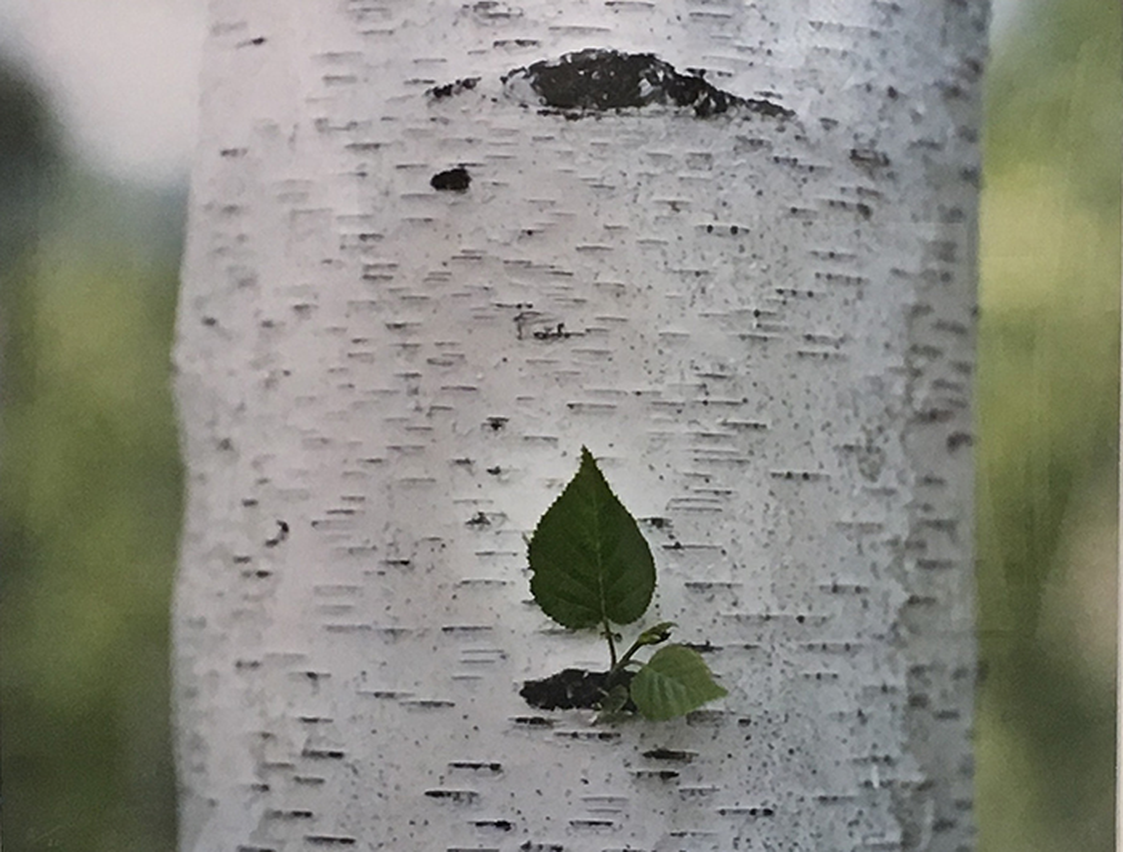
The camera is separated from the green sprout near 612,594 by 39.4 cm.
